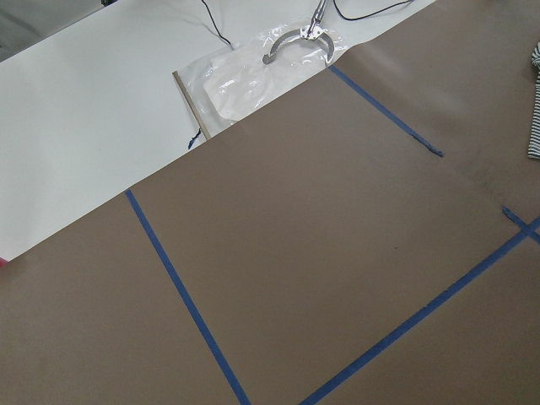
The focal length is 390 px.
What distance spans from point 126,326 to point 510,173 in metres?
0.551

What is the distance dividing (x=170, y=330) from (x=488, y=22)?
0.716 m

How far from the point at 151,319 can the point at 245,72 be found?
56.4 cm

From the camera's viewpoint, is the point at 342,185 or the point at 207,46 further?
the point at 207,46

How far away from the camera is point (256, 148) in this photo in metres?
0.618

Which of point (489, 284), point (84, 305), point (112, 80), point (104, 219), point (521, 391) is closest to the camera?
point (521, 391)

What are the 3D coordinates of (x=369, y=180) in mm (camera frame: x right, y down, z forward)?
(142, -35, 561)

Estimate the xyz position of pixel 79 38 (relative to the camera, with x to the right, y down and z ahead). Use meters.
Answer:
(-0.494, -0.432, 1.015)

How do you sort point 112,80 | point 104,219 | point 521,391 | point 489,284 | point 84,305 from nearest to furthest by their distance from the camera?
point 521,391 < point 489,284 < point 84,305 < point 104,219 < point 112,80

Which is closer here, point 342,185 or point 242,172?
point 342,185

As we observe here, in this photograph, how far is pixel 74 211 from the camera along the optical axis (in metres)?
0.749

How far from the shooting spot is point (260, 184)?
586mm

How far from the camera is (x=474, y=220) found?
0.508 m

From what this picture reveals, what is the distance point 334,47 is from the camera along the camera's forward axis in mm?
853

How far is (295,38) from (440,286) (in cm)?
63.8

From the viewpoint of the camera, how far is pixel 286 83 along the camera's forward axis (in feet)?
2.679

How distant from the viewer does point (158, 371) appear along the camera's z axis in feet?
1.559

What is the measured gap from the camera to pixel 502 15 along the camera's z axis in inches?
26.79

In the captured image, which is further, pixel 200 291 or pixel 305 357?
pixel 200 291

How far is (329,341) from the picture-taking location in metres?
0.463

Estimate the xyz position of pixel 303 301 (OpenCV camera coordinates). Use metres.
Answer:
(0.041, 0.121, 0.490)

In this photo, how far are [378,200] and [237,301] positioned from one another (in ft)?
0.771

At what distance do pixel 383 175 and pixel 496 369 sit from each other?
0.274 metres
